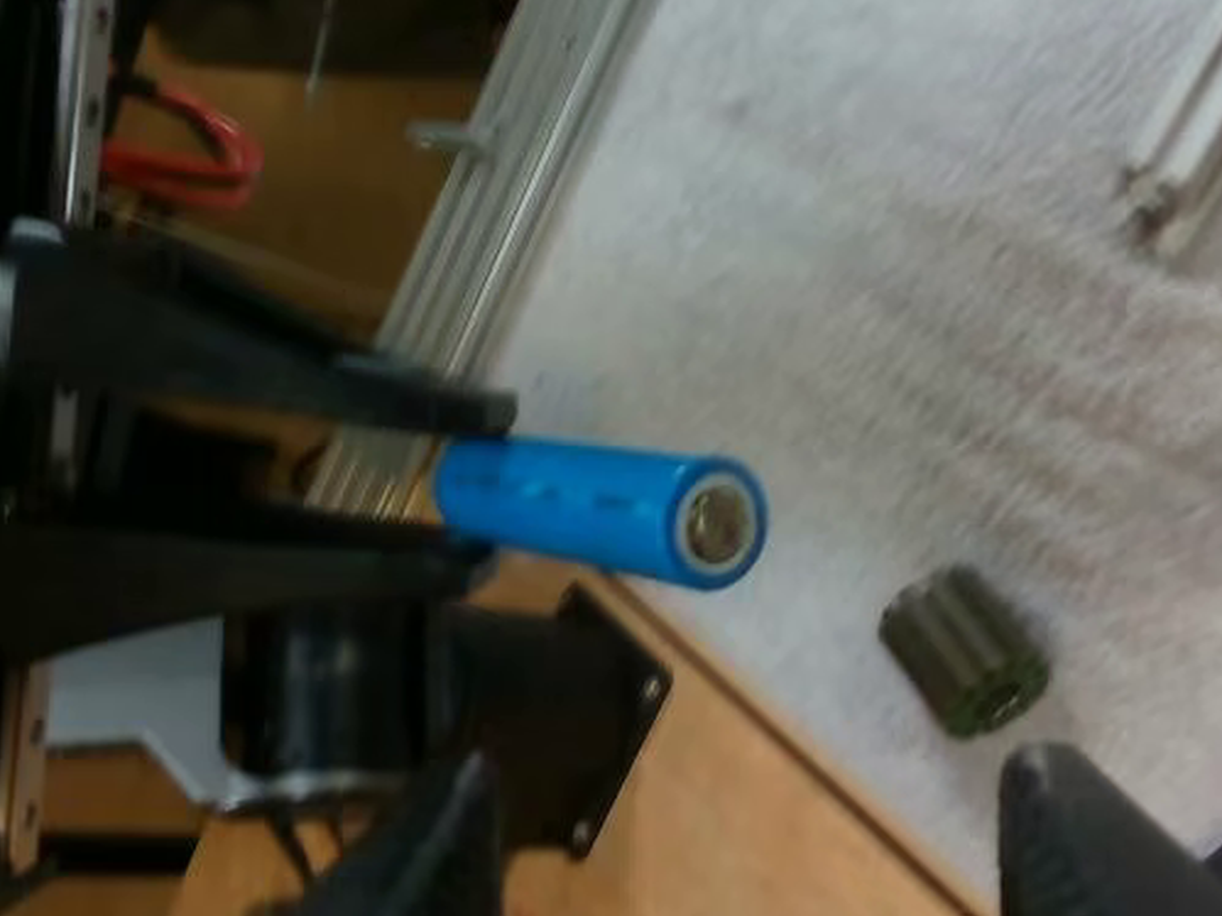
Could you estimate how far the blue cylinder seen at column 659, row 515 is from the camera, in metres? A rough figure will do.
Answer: 0.20
